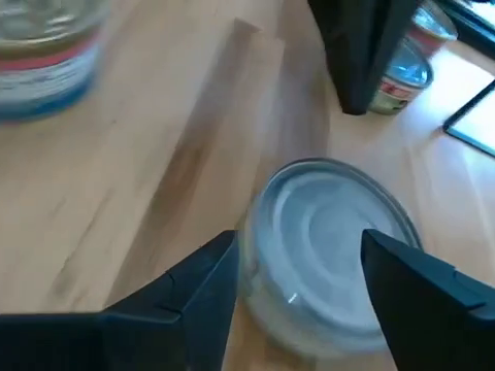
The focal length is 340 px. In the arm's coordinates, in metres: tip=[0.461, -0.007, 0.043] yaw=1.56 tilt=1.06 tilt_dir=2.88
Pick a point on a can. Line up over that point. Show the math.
Can: pixel (324, 242)
Spot straight below the gripper: (280, 266)
Gap right in the picture ~ 0.020 m
Gap up in the picture ~ 0.014 m
Picture right, in the arm's axes = (cos(yaw), sin(yaw)) = (cos(1.56), sin(1.56)) = (0.011, 1.000)
Picture up, in the arm's axes = (-sin(yaw), cos(yaw)) = (-1.000, 0.011)
Move = gap right * picture right + gap up * picture up = 0.020 * (0.011, 1.000) + 0.014 * (-1.000, 0.011) = (-0.014, 0.020) m
Target = tip + move = (0.461, -0.007) + (-0.014, 0.020) = (0.447, 0.013) m
Length of the move = sqrt((-0.014)**2 + 0.020**2) = 0.024 m
Lined up before the move (within 0.02 m)? 0.024 >= 0.02, so no
